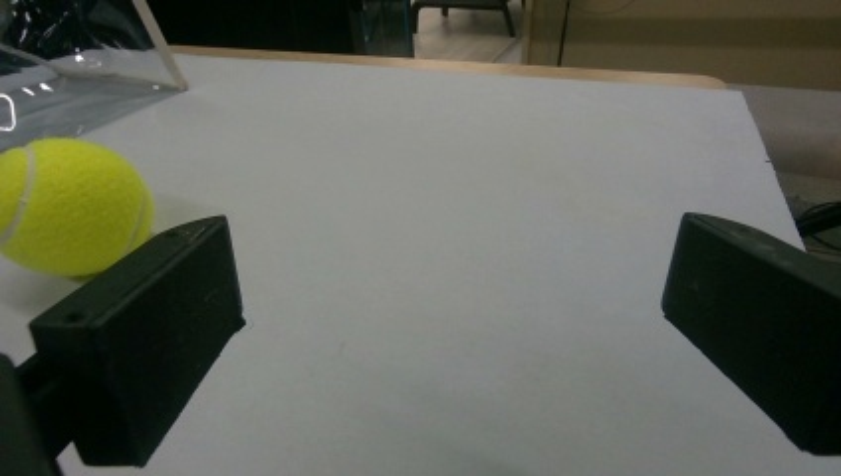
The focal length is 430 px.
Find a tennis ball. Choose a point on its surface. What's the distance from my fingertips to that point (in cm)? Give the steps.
Where the fingertips would meet: pixel (453, 262), depth ≈ 11.2 cm
Tennis ball: pixel (78, 209), depth ≈ 18.7 cm
Forward = object depth - fingertip depth = 18.7 - 11.2 = 7.5 cm
Right of the fingertips ≈ -15.8 cm
Down from the fingertips ≈ -1.9 cm
Distance = sqrt(forward^2 + right^2 + down^2) = sqrt(7.5^2 + (-15.8)^2 + (-1.9)^2) = 17.6 cm
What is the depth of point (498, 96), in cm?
36.9
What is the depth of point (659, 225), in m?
0.215
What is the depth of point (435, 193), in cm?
25.7
